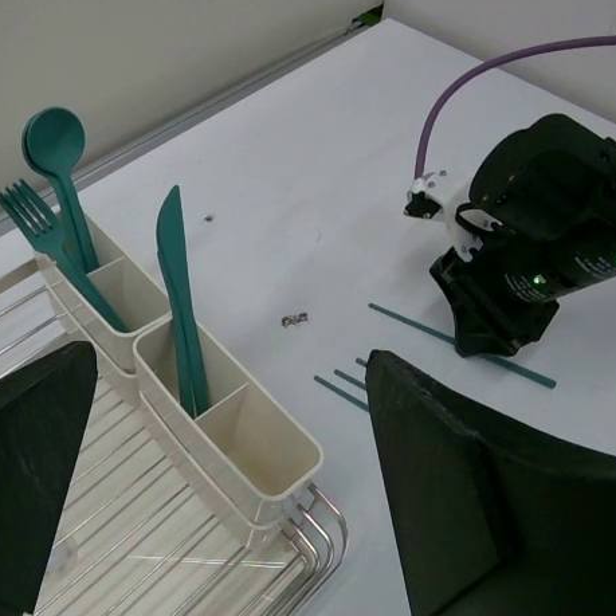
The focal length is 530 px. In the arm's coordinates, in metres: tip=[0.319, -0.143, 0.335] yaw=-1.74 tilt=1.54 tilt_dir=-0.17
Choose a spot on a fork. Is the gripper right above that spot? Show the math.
Fork: pixel (32, 216)
Spot straight below the gripper: (244, 536)
Gap right in the picture ~ -0.129 m
Gap up in the picture ~ 0.156 m
Picture right, in the arm's axes = (cos(yaw), sin(yaw)) = (cos(-1.74), sin(-1.74)) = (-0.168, -0.986)
Picture up, in the arm's axes = (-sin(yaw), cos(yaw)) = (0.986, -0.168)
Move = gap right * picture right + gap up * picture up = -0.129 * (-0.168, -0.986) + 0.156 * (0.986, -0.168) = (0.175, 0.101) m
New position = tip + move = (0.319, -0.143) + (0.175, 0.101) = (0.494, -0.042) m
Distance to move = sqrt(0.175**2 + 0.101**2) = 0.202 m
Lined up (within 0.02 m)? 0.202 >= 0.02, so no
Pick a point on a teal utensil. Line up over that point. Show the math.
Teal utensil: pixel (54, 133)
Spot straight below the gripper: (244, 536)
Gap right in the picture ~ -0.130 m
Gap up in the picture ~ 0.228 m
Picture right, in the arm's axes = (cos(yaw), sin(yaw)) = (cos(-1.74), sin(-1.74)) = (-0.168, -0.986)
Picture up, in the arm's axes = (-sin(yaw), cos(yaw)) = (0.986, -0.168)
Move = gap right * picture right + gap up * picture up = -0.130 * (-0.168, -0.986) + 0.228 * (0.986, -0.168) = (0.247, 0.090) m
New position = tip + move = (0.319, -0.143) + (0.247, 0.090) = (0.566, -0.053) m
Distance to move = sqrt(0.247**2 + 0.090**2) = 0.263 m
Lined up to begin with (within 0.02 m)? 0.263 >= 0.02, so no
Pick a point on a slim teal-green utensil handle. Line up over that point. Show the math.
Slim teal-green utensil handle: pixel (75, 274)
Spot straight below the gripper: (244, 536)
Gap right in the picture ~ -0.109 m
Gap up in the picture ~ 0.142 m
Picture right, in the arm's axes = (cos(yaw), sin(yaw)) = (cos(-1.74), sin(-1.74)) = (-0.168, -0.986)
Picture up, in the arm's axes = (-sin(yaw), cos(yaw)) = (0.986, -0.168)
Move = gap right * picture right + gap up * picture up = -0.109 * (-0.168, -0.986) + 0.142 * (0.986, -0.168) = (0.158, 0.084) m
New position = tip + move = (0.319, -0.143) + (0.158, 0.084) = (0.477, -0.059) m
Distance to move = sqrt(0.158**2 + 0.084**2) = 0.179 m
Lined up to begin with (within 0.02 m)? 0.179 >= 0.02, so no
